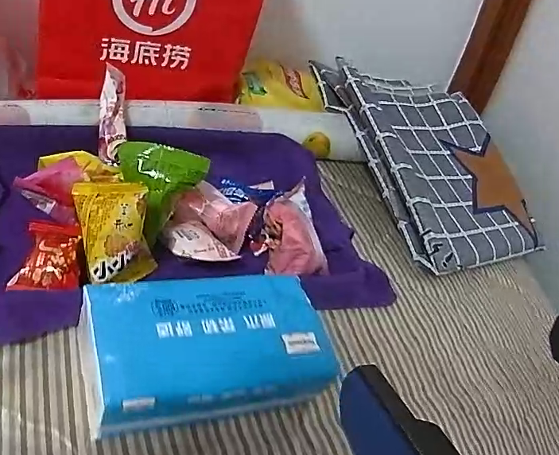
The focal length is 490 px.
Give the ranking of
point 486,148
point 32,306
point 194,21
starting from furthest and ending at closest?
point 486,148 > point 194,21 > point 32,306

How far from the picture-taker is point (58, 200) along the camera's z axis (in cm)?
34.8

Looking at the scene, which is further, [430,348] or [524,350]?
[524,350]

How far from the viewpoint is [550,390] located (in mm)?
453

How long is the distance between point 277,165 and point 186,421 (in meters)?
0.308

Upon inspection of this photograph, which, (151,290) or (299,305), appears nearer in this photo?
(151,290)

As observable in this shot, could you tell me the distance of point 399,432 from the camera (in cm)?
9.0

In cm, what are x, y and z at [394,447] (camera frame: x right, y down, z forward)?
(2.5, 4.3, 9.0)

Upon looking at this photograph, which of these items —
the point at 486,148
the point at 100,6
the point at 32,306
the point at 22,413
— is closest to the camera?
the point at 22,413

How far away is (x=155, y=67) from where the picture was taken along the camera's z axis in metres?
0.495

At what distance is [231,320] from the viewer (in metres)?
0.304

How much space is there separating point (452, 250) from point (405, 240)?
5.9 centimetres

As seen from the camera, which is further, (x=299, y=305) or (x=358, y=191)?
(x=358, y=191)

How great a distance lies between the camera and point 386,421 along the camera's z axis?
0.095 meters

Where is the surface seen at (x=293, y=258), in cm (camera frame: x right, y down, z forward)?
(1.1, 2.5, 39.1)

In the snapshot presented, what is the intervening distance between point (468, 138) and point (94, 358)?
614 millimetres

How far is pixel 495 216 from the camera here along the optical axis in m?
0.605

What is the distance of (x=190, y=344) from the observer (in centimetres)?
28.0

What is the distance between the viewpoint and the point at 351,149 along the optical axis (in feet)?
1.995

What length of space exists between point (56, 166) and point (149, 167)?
7.4cm

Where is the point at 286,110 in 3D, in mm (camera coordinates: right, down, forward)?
(12, -139, 574)

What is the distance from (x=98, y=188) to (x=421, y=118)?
1.630ft

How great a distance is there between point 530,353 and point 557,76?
17.37 inches
